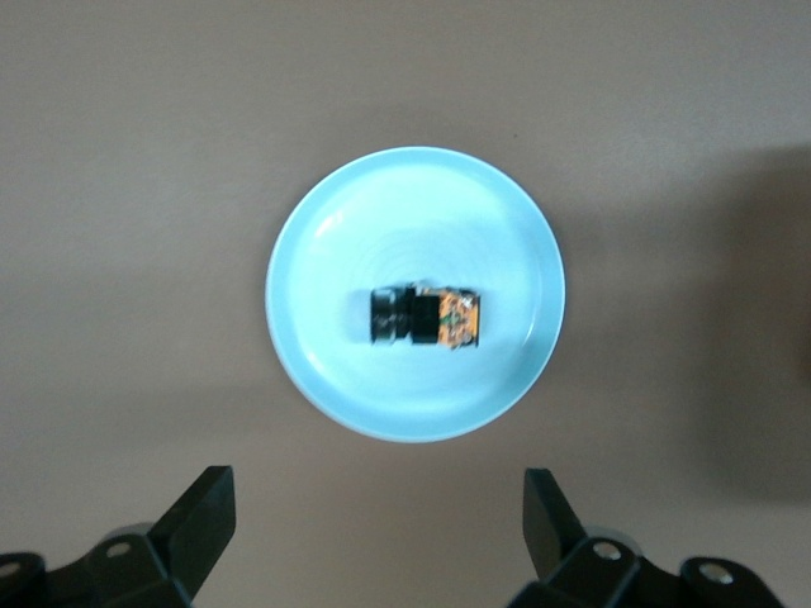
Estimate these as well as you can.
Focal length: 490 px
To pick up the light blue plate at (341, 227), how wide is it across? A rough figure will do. 19 cm
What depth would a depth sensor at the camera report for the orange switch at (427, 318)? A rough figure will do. 30 cm
